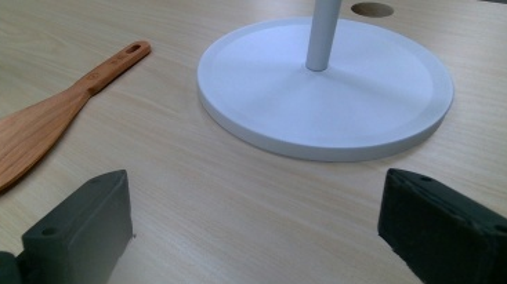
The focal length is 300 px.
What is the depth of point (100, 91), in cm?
26.7
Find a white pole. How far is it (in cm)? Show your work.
Position in the image: (314, 65)
Opposite edges: (311, 32), (333, 36)
Span in the image = √((333 − 311)² + (36 − 32)²) = 22 px
True span ≈ 1.7 cm
Depth = focal length × true span ÷ span in the image = 300 × 1.7 ÷ 22 = 23.2 cm
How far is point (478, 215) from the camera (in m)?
0.067
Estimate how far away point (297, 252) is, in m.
0.153
